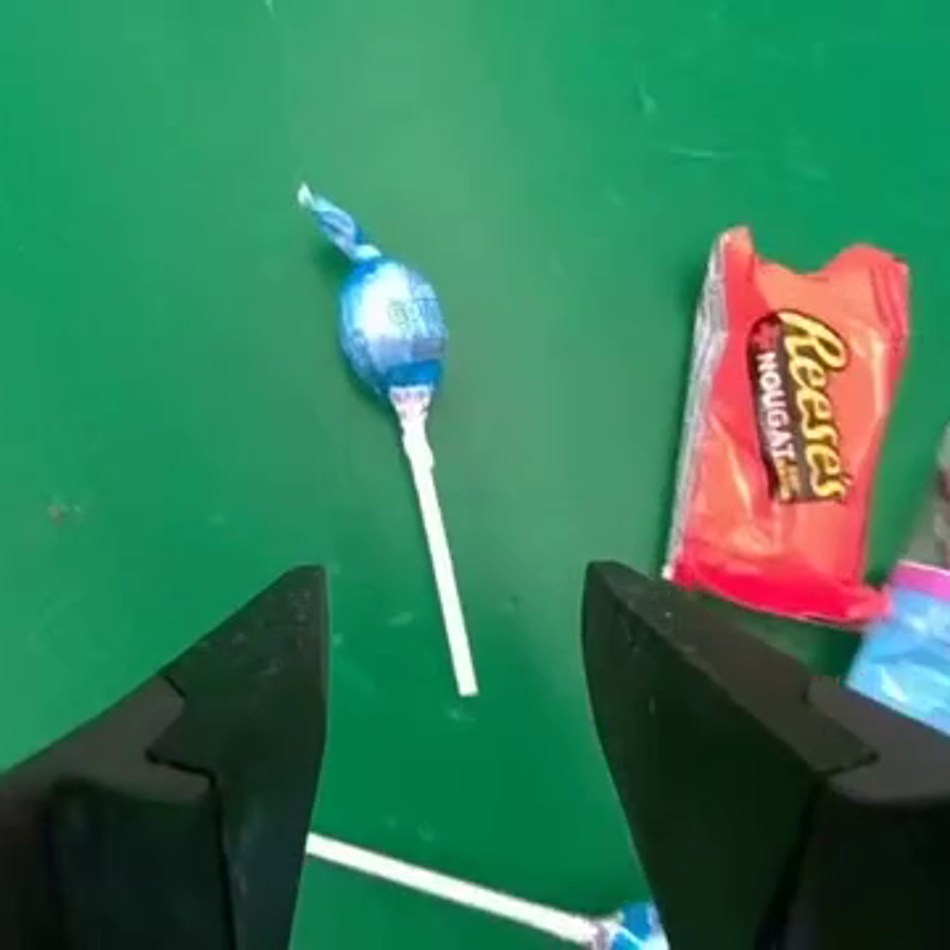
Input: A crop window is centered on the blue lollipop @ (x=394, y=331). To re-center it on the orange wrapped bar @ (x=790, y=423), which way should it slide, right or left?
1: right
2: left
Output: 1
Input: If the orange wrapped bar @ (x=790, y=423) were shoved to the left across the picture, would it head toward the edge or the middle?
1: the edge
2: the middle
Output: 2
